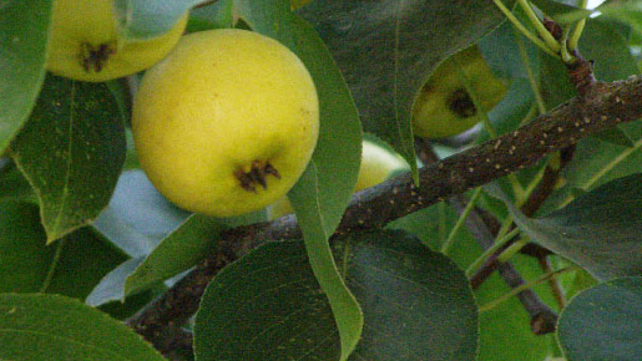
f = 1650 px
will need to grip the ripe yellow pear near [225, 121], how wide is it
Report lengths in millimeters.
45mm
